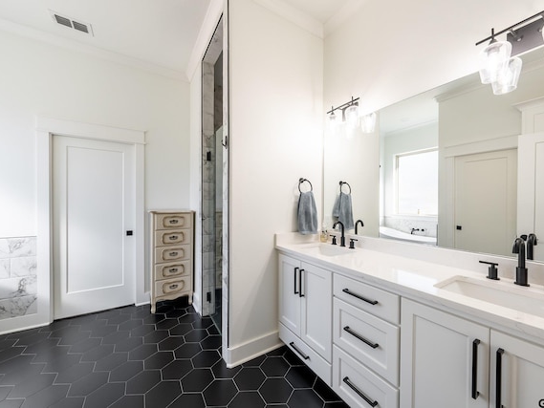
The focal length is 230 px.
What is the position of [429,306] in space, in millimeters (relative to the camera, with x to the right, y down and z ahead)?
(691, 446, 958)

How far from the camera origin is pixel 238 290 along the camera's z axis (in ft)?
6.07

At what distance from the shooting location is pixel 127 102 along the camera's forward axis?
9.25 ft

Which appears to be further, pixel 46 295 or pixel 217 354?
pixel 46 295

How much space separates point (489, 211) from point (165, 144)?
329 centimetres

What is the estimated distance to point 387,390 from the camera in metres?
1.11

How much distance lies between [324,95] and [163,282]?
2800 millimetres

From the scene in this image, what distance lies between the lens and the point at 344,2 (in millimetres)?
1988

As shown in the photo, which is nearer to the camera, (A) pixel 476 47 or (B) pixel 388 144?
(A) pixel 476 47

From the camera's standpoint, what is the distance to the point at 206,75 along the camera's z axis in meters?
2.60

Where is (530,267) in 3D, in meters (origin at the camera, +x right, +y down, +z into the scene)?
(1.27, 0.31, 1.06)

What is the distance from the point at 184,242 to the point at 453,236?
2.71 m

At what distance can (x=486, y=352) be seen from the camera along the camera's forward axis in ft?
2.61

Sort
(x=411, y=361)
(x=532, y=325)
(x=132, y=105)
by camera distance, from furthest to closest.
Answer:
1. (x=132, y=105)
2. (x=411, y=361)
3. (x=532, y=325)

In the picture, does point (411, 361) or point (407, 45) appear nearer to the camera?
point (411, 361)

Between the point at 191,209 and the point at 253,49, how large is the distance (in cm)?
204

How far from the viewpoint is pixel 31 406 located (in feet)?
4.83

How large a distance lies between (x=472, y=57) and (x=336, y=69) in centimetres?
115

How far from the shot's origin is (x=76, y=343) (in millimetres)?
2121

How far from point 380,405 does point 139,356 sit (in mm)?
1859

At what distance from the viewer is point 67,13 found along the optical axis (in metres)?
2.18

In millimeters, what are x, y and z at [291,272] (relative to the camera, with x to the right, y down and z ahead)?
(163, 566, 1852)

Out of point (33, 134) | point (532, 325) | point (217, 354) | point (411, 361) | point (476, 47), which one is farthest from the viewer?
point (33, 134)
